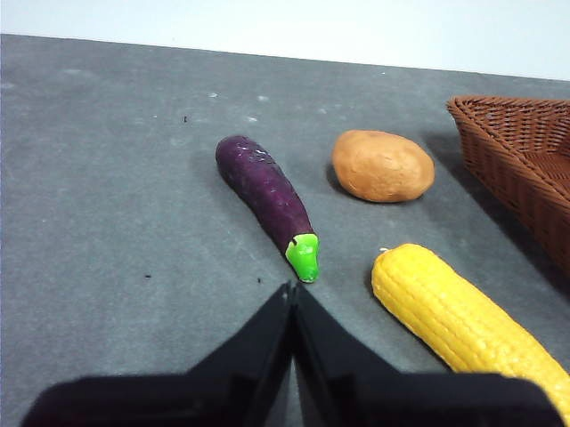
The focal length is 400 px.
How should the gripper move sideways to line up with the brown potato seen at <380, 166>: to the left or to the right?
right
Versus the eggplant seen at <250, 171>, is the brown potato seen at <380, 166> further right or further left in the image?
right
Which way along the image's horizontal axis does the basket seen at <529, 137> need to go to meet the eggplant seen at <250, 171>? Reply with left or right.
left
To line up sideways with the bumpy yellow corn seen at <464, 326>, should the gripper move to the left or to the right?
right
